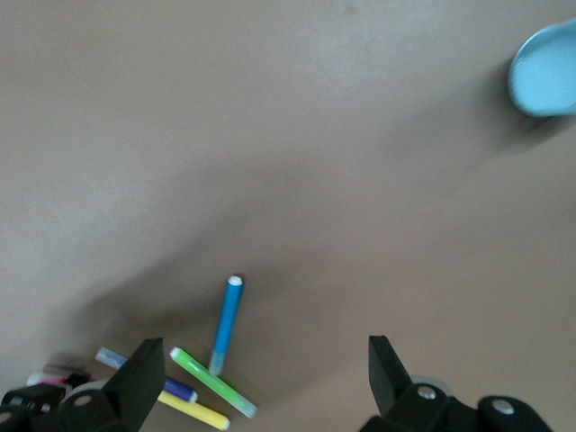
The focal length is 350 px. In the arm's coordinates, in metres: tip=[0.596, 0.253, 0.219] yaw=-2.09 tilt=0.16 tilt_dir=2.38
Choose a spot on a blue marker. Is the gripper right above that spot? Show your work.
Blue marker: at (232, 294)
Spot straight below the gripper: (285, 216)
Error right in the image ≈ -0.062 m
Error up in the image ≈ -0.089 m
Image right, in the arm's axes = (cos(yaw), sin(yaw)) = (cos(-2.09), sin(-2.09)) = (-0.496, -0.868)
Image up, in the arm's axes = (-sin(yaw), cos(yaw)) = (0.868, -0.496)
Move = error right · image right + error up · image up = -0.062 · (-0.496, -0.868) + (-0.089) · (0.868, -0.496) = (-0.046, 0.098) m
New position = tip + move = (0.596, 0.253) + (-0.046, 0.098) = (0.550, 0.351) m
Distance to move = √((-0.046)² + 0.098²) = 0.108 m
Lined up (within 0.02 m)? 0.108 ≥ 0.02, so no
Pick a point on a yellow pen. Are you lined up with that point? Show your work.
Yellow pen: at (199, 411)
Spot straight below the gripper: (285, 216)
Error right in the image ≈ -0.115 m
Error up in the image ≈ -0.255 m
Image right, in the arm's axes = (cos(yaw), sin(yaw)) = (cos(-2.09), sin(-2.09)) = (-0.496, -0.868)
Image up, in the arm's axes = (-sin(yaw), cos(yaw)) = (0.868, -0.496)
Move = error right · image right + error up · image up = -0.115 · (-0.496, -0.868) + (-0.255) · (0.868, -0.496) = (-0.164, 0.226) m
New position = tip + move = (0.596, 0.253) + (-0.164, 0.226) = (0.432, 0.479) m
Distance to move = √((-0.164)² + 0.226²) = 0.279 m
Lined up (within 0.02 m)? 0.279 ≥ 0.02, so no
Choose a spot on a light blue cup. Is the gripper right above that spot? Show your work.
Light blue cup: at (543, 67)
Spot straight below the gripper: (285, 216)
Error right in the image ≈ 0.248 m
Error up in the image ≈ 0.148 m
Image right, in the arm's axes = (cos(yaw), sin(yaw)) = (cos(-2.09), sin(-2.09)) = (-0.496, -0.868)
Image up, in the arm's axes = (-sin(yaw), cos(yaw)) = (0.868, -0.496)
Move = error right · image right + error up · image up = 0.248 · (-0.496, -0.868) + 0.148 · (0.868, -0.496) = (0.005, -0.289) m
New position = tip + move = (0.596, 0.253) + (0.005, -0.289) = (0.601, -0.036) m
Distance to move = √(0.005² + (-0.289)²) = 0.289 m
Lined up (within 0.02 m)? 0.289 ≥ 0.02, so no
